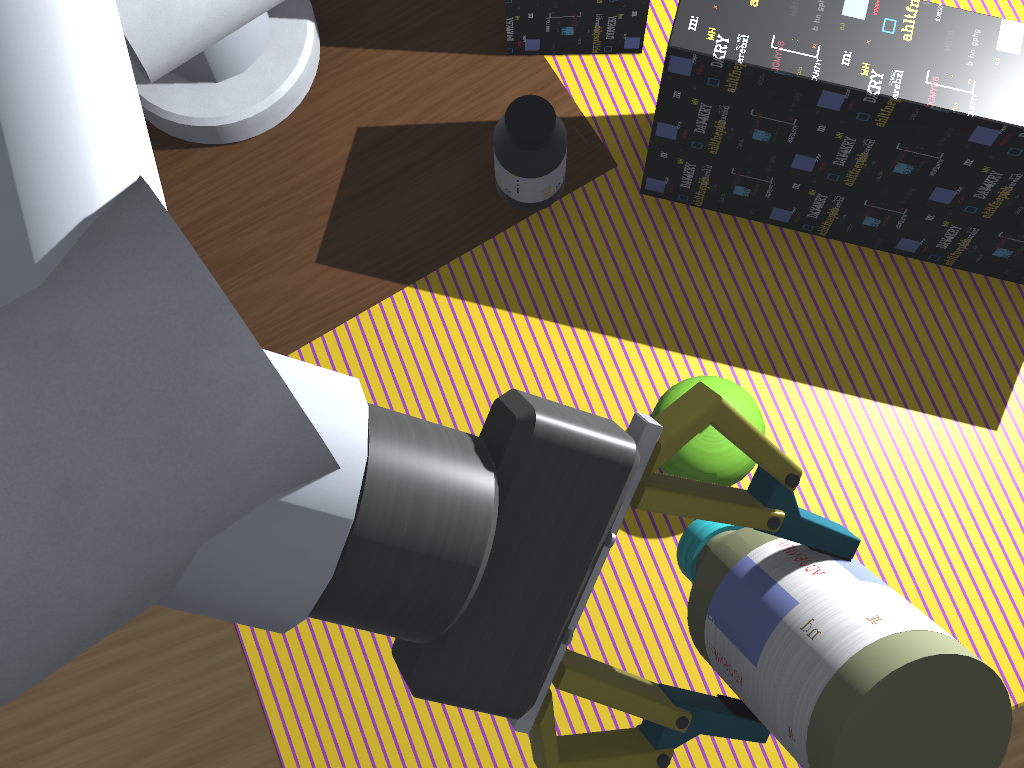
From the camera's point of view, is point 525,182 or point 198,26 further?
point 525,182

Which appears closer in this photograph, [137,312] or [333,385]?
[137,312]

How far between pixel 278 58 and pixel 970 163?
427 mm

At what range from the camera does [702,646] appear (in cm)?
52.1

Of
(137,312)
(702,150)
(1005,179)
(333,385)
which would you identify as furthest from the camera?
(702,150)

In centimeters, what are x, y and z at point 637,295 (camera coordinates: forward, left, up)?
(94.2, -7.9, 5.5)

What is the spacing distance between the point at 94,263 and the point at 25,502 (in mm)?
61

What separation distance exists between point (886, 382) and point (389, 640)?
341 millimetres

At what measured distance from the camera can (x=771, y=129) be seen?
0.83 metres

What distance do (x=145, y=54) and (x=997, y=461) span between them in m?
0.56

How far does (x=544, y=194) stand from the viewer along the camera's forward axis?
3.065 feet

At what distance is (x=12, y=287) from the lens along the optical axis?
0.38m

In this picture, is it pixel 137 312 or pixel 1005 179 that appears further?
pixel 1005 179

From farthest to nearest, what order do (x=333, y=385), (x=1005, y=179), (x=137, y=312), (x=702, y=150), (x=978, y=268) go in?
(x=978, y=268) → (x=702, y=150) → (x=1005, y=179) → (x=333, y=385) → (x=137, y=312)

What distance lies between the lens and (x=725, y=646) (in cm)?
50.0

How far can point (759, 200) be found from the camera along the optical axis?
0.92m

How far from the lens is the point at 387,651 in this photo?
0.89 m

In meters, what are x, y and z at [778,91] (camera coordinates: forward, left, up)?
(0.785, -0.139, 0.153)

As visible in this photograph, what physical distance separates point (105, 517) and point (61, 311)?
5.2cm

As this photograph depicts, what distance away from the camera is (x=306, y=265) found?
0.95m

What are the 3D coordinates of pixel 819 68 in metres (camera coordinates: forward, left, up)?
(0.766, -0.157, 0.161)

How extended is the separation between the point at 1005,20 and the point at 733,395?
249mm

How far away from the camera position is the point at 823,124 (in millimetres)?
807
